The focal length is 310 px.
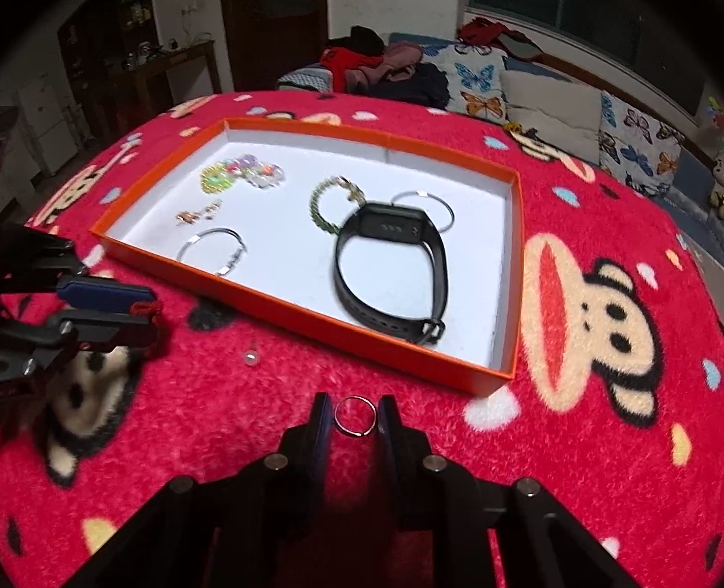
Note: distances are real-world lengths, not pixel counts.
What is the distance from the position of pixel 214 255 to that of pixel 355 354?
0.120 m

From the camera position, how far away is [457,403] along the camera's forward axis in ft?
0.464

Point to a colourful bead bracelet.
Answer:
(242, 173)

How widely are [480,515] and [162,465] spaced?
0.140 meters

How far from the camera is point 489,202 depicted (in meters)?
0.240

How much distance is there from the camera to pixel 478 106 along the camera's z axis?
1.246 m

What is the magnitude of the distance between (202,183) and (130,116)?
246.8cm

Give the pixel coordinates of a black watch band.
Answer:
(392, 275)

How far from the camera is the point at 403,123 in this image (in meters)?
0.339

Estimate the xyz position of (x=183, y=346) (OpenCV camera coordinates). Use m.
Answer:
(-0.101, 0.028, 0.153)

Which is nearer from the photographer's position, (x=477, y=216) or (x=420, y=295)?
(x=420, y=295)

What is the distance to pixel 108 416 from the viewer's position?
0.397 ft

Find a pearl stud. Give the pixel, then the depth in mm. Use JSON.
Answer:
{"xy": [251, 358], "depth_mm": 153}

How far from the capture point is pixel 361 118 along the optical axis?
1.144 feet

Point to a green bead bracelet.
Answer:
[326,204]

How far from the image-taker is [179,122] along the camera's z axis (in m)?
0.401

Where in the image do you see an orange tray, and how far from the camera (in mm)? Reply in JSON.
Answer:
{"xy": [513, 254], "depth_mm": 182}

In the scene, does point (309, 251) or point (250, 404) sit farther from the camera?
point (309, 251)

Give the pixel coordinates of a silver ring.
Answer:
(355, 416)

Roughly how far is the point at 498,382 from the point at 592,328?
107 millimetres

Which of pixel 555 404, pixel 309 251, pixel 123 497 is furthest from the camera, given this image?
pixel 309 251

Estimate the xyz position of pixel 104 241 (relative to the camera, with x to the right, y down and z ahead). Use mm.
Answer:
(-195, -45, 175)

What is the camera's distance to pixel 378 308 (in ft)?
0.562
